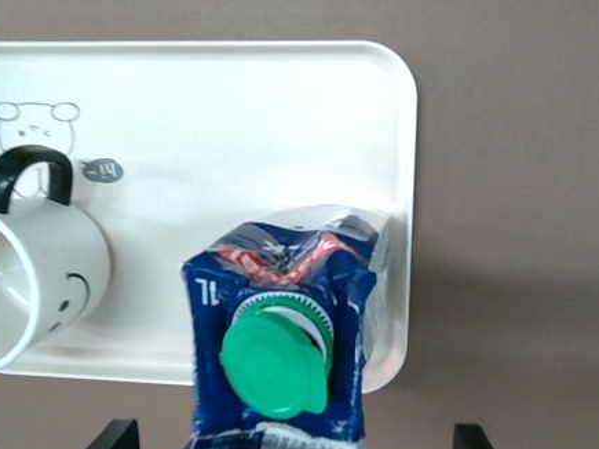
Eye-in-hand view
Prompt: Quick one, camera's view: which side of the black loop handle is closer to the gripper, right or left?
Response: right

Prompt: With y measured downward from the top of the image, whose center has the lower y number, the black loop handle or the cup?
Response: the black loop handle

